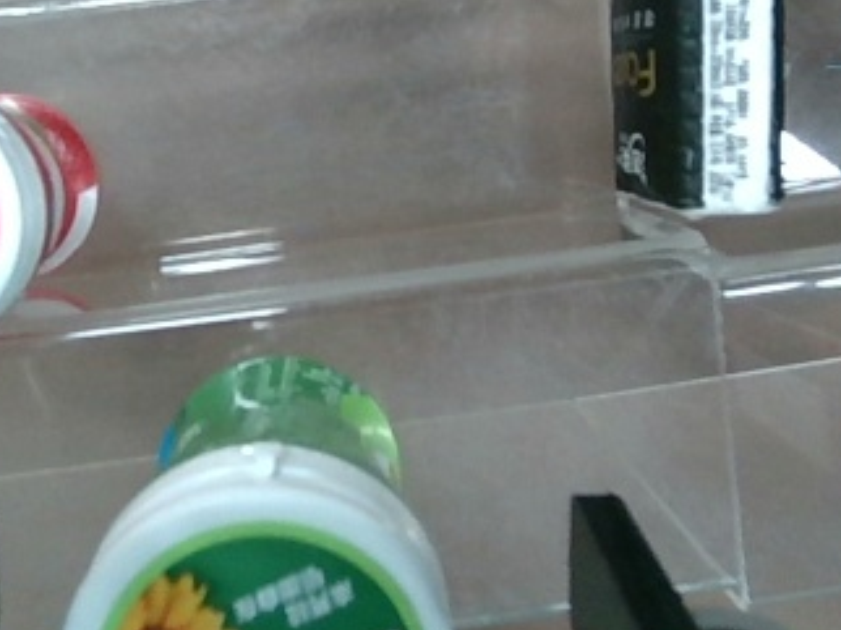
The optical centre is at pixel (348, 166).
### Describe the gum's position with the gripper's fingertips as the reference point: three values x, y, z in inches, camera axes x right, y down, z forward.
-0.1, 0.3, -0.8

